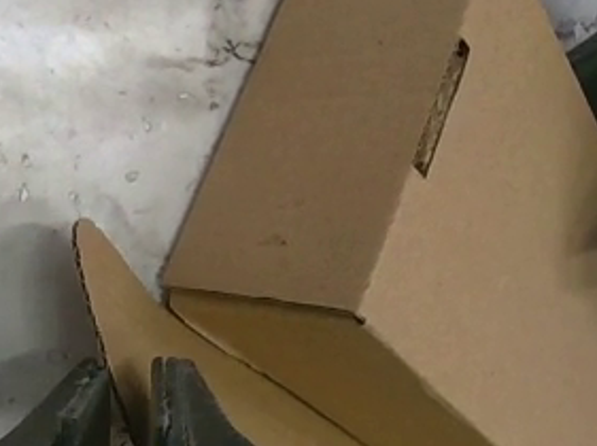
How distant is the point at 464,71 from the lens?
0.559 feet

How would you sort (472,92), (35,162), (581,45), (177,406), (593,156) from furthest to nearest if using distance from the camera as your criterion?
(581,45) → (593,156) → (472,92) → (35,162) → (177,406)

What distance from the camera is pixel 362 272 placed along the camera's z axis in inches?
5.88

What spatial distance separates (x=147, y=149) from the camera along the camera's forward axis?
17.6 cm

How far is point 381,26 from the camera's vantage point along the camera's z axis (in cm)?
18.1

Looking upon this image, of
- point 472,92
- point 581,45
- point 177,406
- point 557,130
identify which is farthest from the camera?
point 581,45

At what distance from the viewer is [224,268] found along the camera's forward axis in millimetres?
168

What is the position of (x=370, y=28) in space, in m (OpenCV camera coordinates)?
(0.015, -0.041, 0.183)

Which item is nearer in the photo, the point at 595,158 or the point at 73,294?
the point at 73,294

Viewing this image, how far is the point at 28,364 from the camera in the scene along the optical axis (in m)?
0.154

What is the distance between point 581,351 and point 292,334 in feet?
0.329

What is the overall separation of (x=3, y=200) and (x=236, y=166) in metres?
0.054

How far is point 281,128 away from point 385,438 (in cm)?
8.1

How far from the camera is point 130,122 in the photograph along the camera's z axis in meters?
0.172

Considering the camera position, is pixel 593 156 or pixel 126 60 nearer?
pixel 126 60

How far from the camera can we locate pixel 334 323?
150 millimetres

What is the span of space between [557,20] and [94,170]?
0.775 feet

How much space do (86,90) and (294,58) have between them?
51 mm

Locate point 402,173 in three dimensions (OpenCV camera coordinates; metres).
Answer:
(0.018, -0.009, 0.156)

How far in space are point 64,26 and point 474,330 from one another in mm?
104

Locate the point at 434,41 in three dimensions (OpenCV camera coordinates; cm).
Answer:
(2.6, -3.5, 17.0)

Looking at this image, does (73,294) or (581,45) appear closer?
(73,294)

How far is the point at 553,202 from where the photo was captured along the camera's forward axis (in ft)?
0.689
